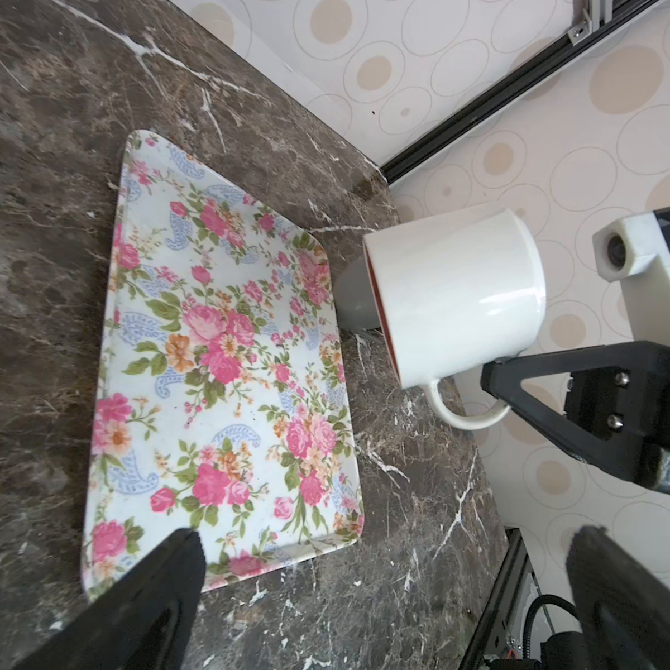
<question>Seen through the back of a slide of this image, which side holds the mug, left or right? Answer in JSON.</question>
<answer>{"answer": "left"}</answer>
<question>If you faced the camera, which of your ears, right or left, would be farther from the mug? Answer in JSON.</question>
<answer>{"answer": "right"}</answer>
